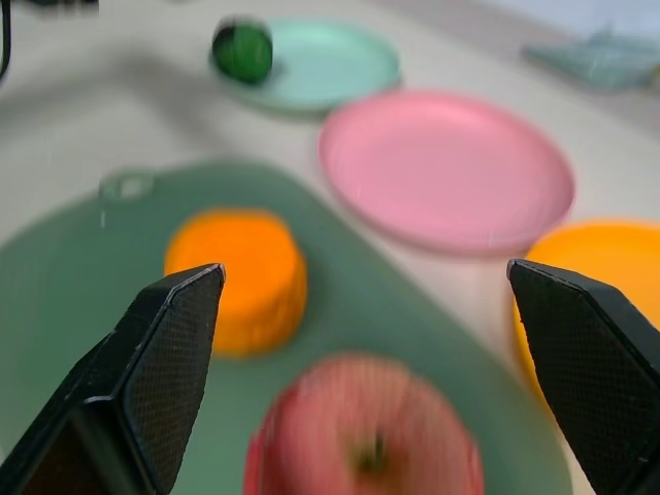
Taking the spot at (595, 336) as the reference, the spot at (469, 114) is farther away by 0.307 meters.
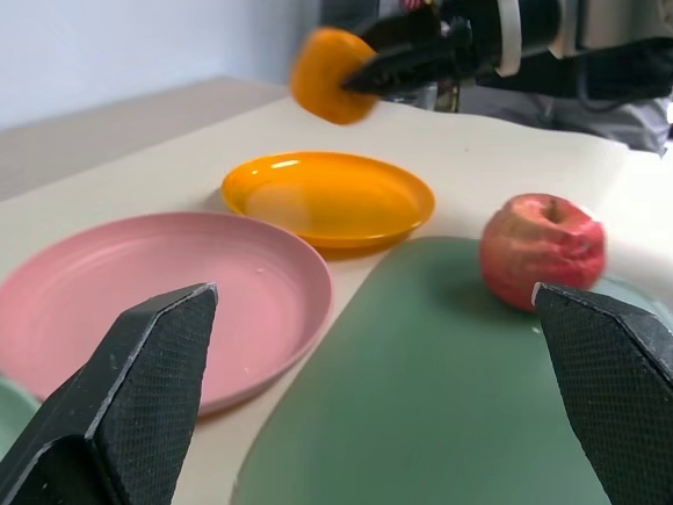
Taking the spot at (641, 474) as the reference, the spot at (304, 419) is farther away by 0.156 meters.
